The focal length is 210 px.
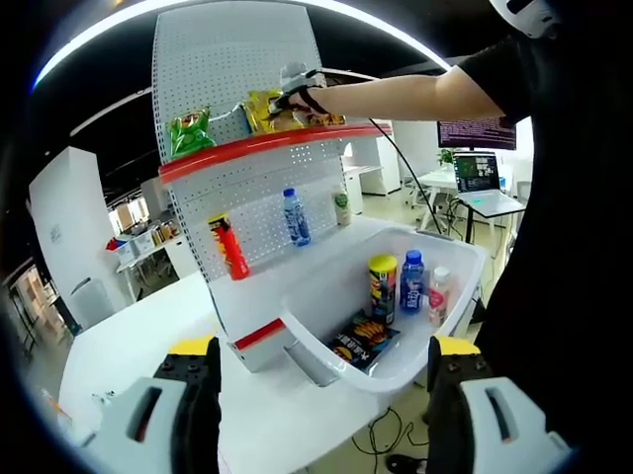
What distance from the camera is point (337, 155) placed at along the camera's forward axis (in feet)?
2.862

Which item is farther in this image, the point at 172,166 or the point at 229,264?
the point at 229,264

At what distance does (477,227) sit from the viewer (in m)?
2.371

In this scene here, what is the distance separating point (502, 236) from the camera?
197.7 centimetres

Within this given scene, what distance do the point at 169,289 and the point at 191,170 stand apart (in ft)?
3.316

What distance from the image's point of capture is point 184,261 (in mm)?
2165

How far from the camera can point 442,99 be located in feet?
0.774

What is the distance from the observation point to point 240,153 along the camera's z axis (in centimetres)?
37.1

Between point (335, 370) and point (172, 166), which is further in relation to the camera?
point (172, 166)

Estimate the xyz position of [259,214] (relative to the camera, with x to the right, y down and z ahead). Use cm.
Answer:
(-23.1, -9.1, 72.8)

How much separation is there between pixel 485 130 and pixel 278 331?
120.4 centimetres

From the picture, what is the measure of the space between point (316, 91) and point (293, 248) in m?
0.536

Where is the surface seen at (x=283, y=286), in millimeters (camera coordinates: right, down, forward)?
(-108, 127, 548)

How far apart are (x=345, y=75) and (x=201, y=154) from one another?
4357 mm

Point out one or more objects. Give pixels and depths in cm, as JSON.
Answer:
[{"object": "yellow can", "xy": [382, 286], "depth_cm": 47.6}, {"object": "yellow bag", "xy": [263, 109], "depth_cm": 48.5}, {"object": "flat snack pack", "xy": [364, 340], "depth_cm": 46.1}, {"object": "laptop", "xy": [478, 172], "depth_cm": 85.2}, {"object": "pinkish bottle", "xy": [438, 297], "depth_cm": 44.3}, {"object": "small bottle", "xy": [341, 209], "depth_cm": 83.1}]

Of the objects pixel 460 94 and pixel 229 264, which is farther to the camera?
pixel 229 264

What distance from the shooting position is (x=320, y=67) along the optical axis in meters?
0.701

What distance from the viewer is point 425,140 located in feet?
13.291
